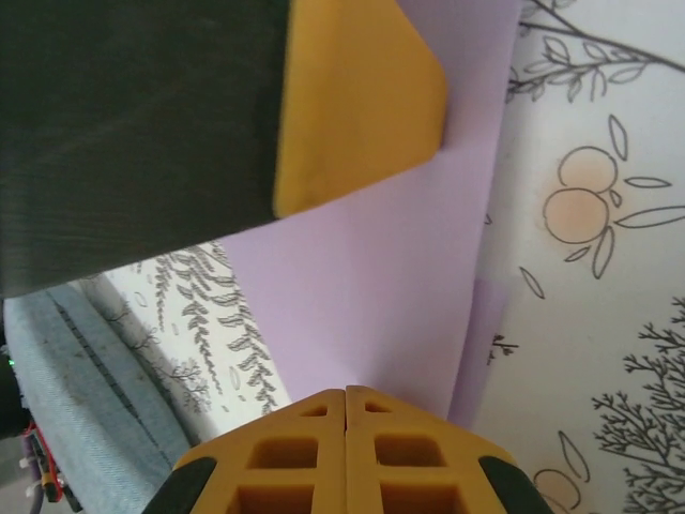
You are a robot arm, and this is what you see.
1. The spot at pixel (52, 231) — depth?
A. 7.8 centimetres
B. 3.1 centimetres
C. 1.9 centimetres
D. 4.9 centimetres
D. 4.9 centimetres
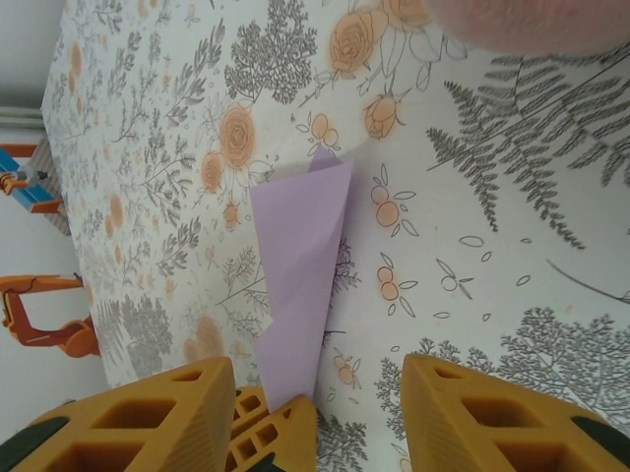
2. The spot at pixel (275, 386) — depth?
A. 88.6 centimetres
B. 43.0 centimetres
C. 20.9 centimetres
C. 20.9 centimetres
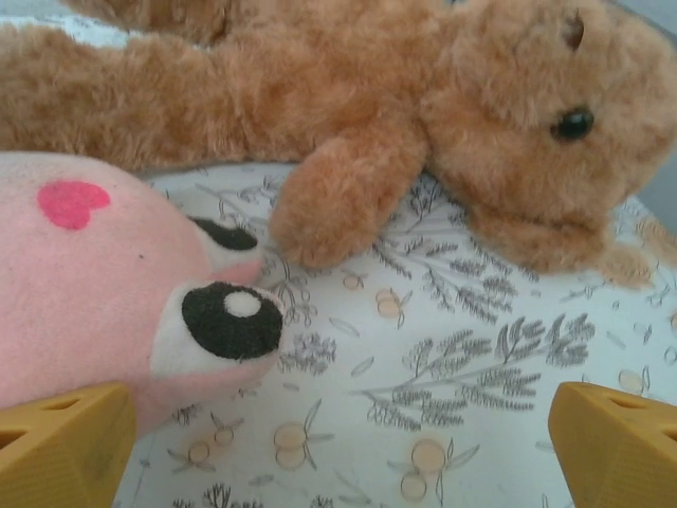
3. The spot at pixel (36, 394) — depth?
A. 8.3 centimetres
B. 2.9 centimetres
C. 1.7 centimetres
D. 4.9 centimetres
A. 8.3 centimetres
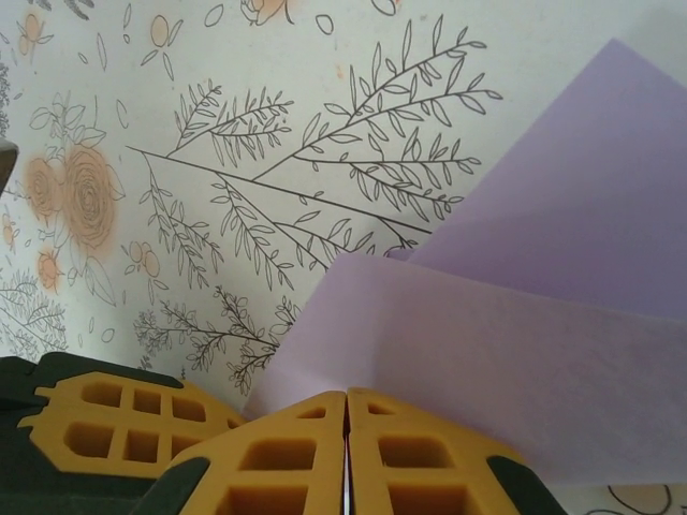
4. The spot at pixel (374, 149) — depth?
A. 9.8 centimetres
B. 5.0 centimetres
A. 9.8 centimetres
